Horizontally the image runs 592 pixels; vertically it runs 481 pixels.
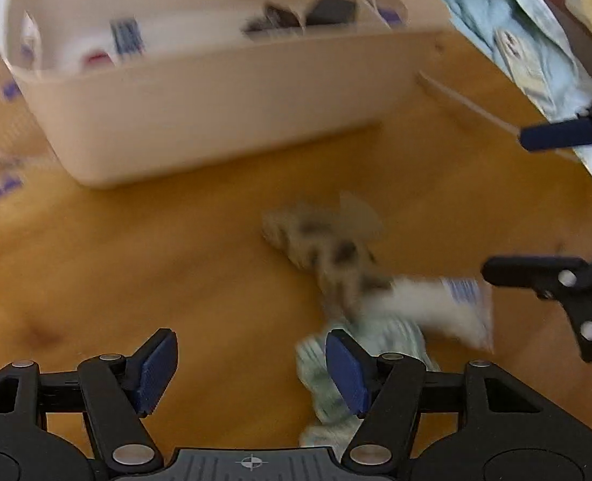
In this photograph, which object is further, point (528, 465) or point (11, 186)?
point (11, 186)

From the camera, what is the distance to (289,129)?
0.280 meters

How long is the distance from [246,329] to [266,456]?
0.182 m

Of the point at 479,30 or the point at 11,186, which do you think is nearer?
the point at 11,186

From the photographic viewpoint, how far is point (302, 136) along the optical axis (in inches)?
11.63

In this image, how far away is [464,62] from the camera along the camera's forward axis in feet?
1.293

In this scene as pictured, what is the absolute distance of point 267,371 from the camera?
0.752ft

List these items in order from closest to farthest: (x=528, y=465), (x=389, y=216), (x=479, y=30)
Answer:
1. (x=528, y=465)
2. (x=389, y=216)
3. (x=479, y=30)

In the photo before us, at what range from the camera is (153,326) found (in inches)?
9.02

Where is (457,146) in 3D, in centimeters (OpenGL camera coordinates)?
(14.8, 8.5, -33.7)

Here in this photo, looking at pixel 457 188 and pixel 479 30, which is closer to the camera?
pixel 457 188

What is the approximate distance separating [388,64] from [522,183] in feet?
0.613

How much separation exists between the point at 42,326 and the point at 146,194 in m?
0.116

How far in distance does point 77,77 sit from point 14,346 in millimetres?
170

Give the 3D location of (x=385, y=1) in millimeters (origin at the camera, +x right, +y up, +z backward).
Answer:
(83, 206, -299)

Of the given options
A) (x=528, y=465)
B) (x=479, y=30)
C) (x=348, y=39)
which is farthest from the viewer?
(x=479, y=30)

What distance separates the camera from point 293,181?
0.291 m

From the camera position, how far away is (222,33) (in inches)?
12.80

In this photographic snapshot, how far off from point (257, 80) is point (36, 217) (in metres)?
0.181

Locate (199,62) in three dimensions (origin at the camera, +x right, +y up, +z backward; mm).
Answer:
(-47, 90, -183)

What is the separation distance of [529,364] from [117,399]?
0.298 m

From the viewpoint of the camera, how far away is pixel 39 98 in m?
0.163

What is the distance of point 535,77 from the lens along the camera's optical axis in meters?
0.472
